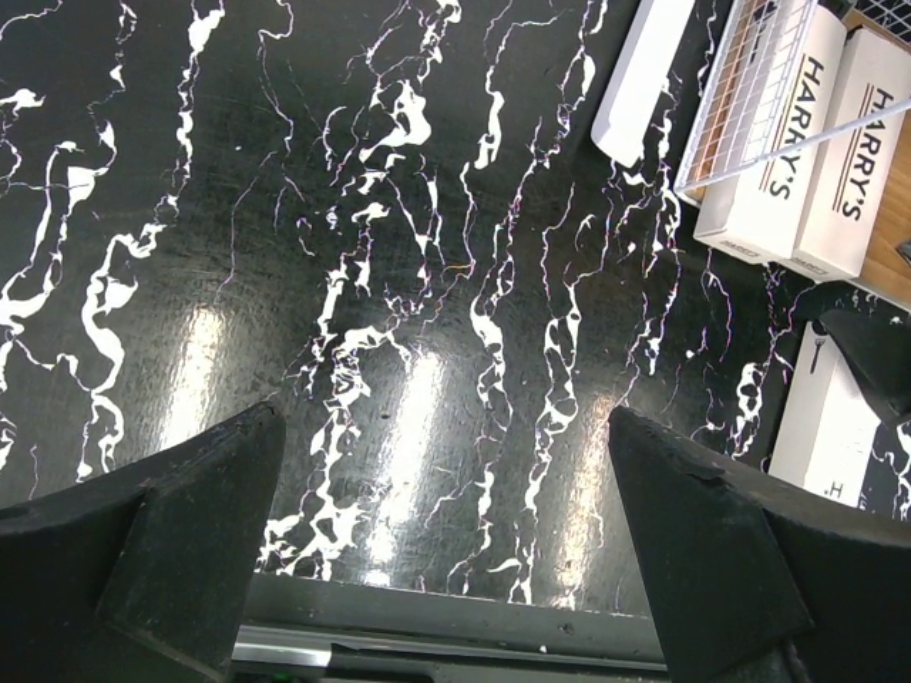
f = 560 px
**which way to nudge the arm for the box located at (x=874, y=74), left or right**
right

**Give the along-axis distance from the fingertip plane to the box located at (x=874, y=74).**
12.3 in

